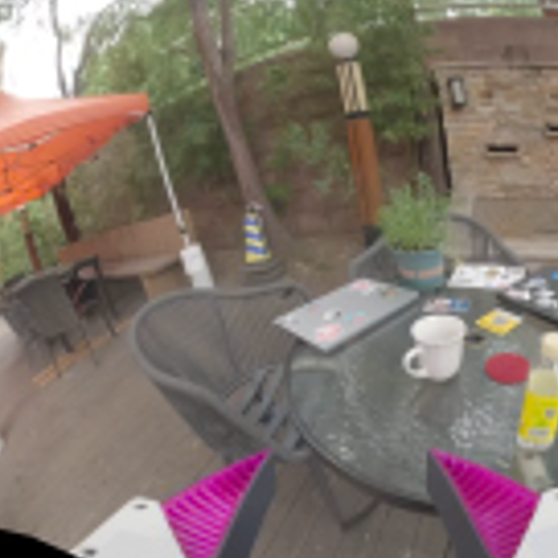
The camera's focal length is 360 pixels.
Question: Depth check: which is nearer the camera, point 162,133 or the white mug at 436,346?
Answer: the white mug at 436,346

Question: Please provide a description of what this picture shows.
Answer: A gripper with bright pink ribbed fingers faces a glass patio table holding a mug, a closed laptop, a bottle and a potted plant, with chairs, an orange canopy and trees around it.

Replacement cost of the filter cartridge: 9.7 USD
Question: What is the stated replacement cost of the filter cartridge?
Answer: The stated replacement cost of the filter cartridge is 9.7 USD.

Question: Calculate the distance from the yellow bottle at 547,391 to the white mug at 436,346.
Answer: 21 centimetres

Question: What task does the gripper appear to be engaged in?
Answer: Possibly approaching items on a table

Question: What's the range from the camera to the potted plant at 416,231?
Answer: 89 centimetres

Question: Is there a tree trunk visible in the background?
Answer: Yes, there is.

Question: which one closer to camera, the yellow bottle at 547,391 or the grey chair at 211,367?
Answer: the yellow bottle

